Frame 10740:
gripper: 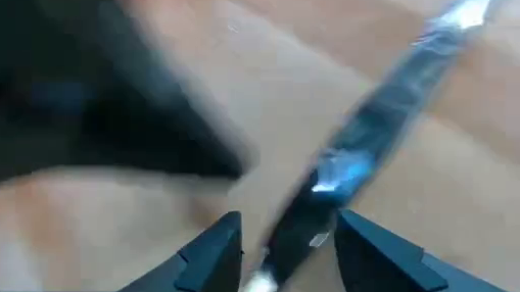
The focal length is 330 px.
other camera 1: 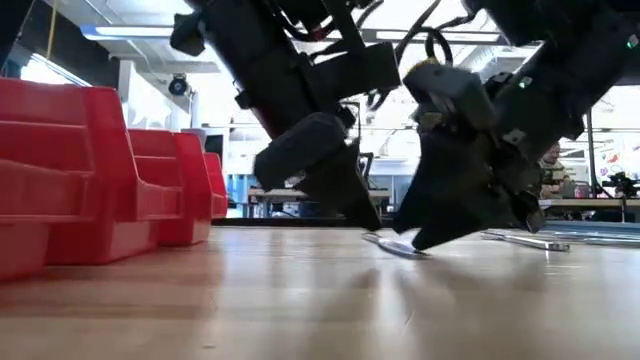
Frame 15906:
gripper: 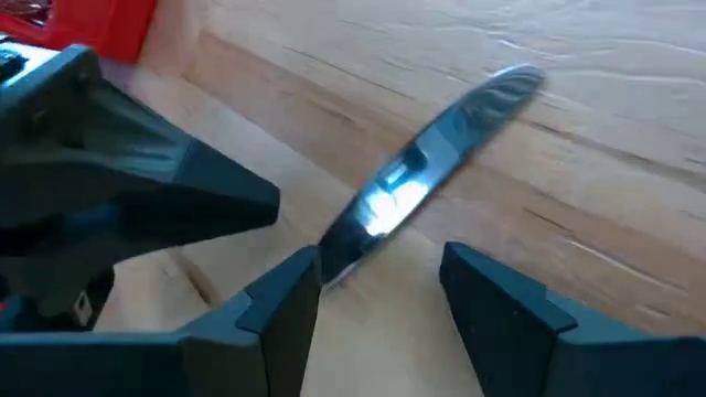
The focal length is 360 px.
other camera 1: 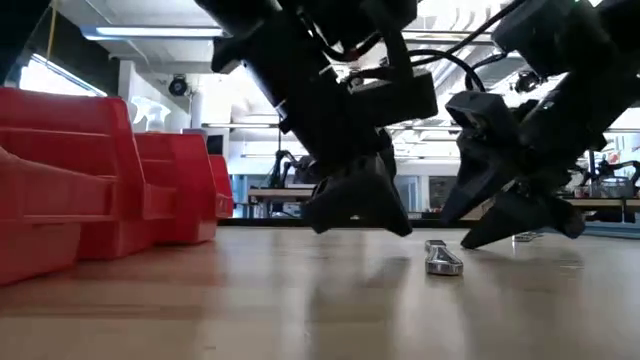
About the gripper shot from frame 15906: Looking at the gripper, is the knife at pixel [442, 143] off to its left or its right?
Right
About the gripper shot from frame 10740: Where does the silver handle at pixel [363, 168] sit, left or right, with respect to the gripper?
Right
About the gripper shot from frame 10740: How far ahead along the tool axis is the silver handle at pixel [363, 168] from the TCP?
~1.1 centimeters
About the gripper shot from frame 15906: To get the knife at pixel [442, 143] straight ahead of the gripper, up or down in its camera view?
Up
